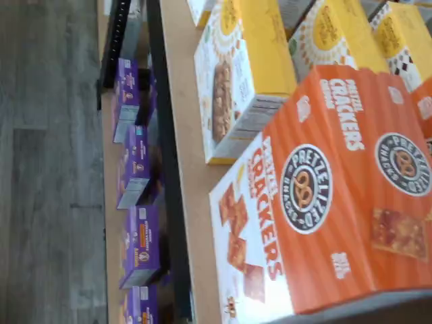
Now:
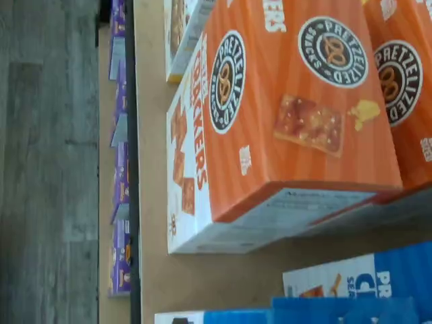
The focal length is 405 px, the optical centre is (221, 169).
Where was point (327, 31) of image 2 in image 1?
[396, 145]
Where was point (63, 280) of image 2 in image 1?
out of view
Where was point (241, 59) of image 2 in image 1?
[325, 172]
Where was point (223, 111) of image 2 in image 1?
[304, 213]
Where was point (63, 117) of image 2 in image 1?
[67, 181]
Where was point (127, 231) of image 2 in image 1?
[143, 298]
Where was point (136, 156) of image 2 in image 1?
[183, 237]
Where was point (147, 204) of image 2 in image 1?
[200, 285]
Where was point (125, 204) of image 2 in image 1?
[139, 269]
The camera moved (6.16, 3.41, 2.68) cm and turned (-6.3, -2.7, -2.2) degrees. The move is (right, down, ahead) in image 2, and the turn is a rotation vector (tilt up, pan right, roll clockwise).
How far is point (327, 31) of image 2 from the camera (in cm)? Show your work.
In image 1: (396, 145)
Lens distortion: small
Corrected for the turn = (396, 145) rotated by (6.3, 2.7, 2.2) degrees = (423, 106)
Shift in x = 423 - 327 = 96 px
Pixels from centre = 423 - 221 = 202 px
Depth = (focal length · move right - pixels from centre · move ahead) / shift = (405 · 6.16 - 202 · 2.68) / 96 = (2494.8 - 541.36) / 96 = 1953.44 / 96 = 20.3 cm
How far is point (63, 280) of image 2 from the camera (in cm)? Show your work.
In image 1: out of view, so can't triangulate
Estimated depth ≈ 97.6 cm
